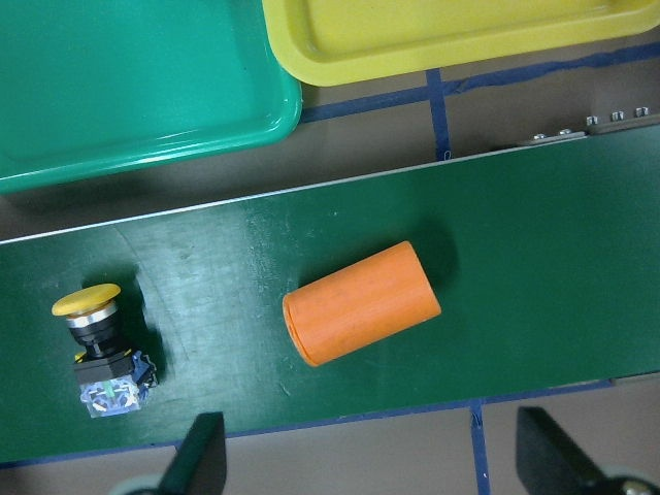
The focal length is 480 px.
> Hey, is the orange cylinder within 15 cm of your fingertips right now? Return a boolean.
true
